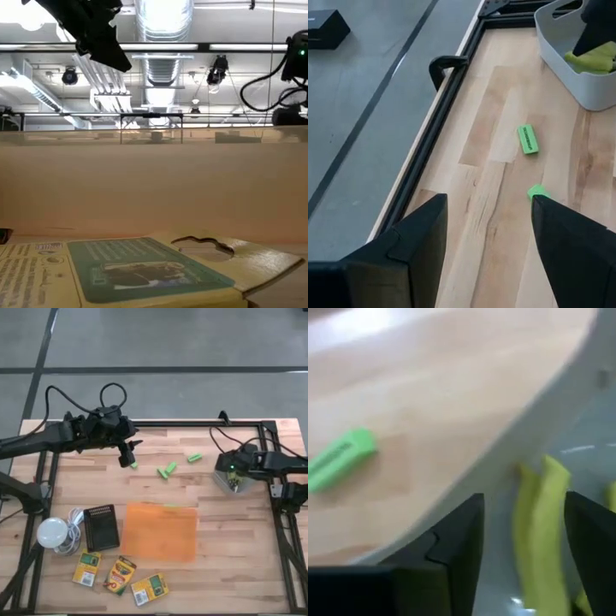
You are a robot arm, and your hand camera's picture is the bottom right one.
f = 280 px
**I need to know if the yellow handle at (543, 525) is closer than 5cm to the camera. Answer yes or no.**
No

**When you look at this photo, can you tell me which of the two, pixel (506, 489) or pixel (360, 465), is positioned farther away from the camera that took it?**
Pixel (360, 465)

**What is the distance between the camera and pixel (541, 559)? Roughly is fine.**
12cm

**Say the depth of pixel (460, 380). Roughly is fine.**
20cm

